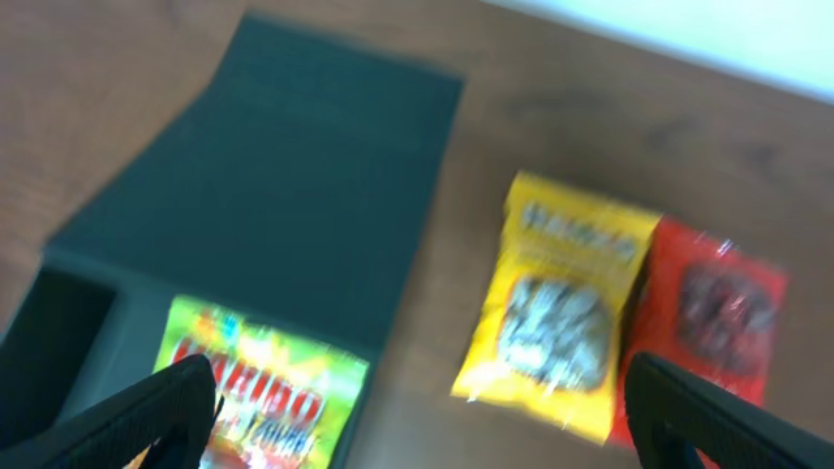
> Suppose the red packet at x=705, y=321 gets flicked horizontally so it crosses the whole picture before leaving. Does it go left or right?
left
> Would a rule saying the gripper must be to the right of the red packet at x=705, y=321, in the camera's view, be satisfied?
no
